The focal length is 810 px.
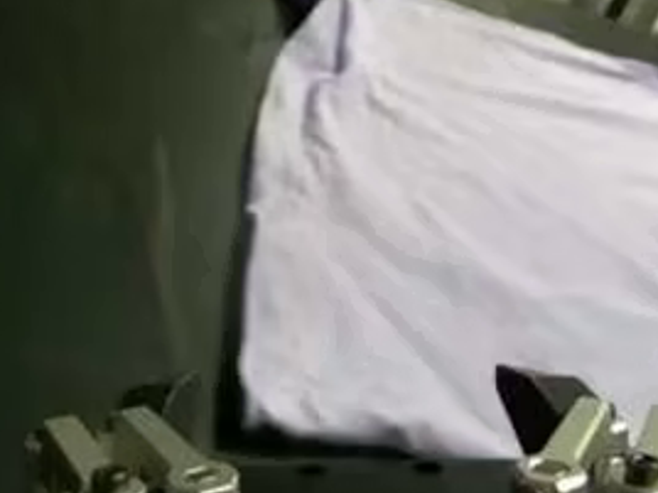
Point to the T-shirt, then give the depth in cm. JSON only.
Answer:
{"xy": [639, 236], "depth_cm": 39.4}

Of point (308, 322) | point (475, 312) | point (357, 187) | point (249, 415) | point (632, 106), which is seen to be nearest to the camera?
point (249, 415)

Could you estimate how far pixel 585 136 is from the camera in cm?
45.6

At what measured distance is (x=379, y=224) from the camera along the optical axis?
344mm

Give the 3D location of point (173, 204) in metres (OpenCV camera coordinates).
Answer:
(-0.062, -0.017, 0.320)

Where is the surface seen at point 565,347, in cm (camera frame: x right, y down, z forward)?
(9.2, 3.9, 31.7)

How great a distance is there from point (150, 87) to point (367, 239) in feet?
0.44

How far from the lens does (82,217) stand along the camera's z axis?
300mm

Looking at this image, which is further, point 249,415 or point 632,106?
point 632,106

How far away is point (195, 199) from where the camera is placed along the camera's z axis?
0.33 metres

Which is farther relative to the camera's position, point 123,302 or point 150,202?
point 150,202

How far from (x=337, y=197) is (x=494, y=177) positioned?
9.1cm

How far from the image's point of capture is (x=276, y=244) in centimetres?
31.6

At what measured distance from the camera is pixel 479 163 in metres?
0.40

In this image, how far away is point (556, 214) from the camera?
386 mm

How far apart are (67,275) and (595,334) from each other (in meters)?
0.20

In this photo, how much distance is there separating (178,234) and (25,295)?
63 mm

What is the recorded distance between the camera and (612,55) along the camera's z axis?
57.2 cm
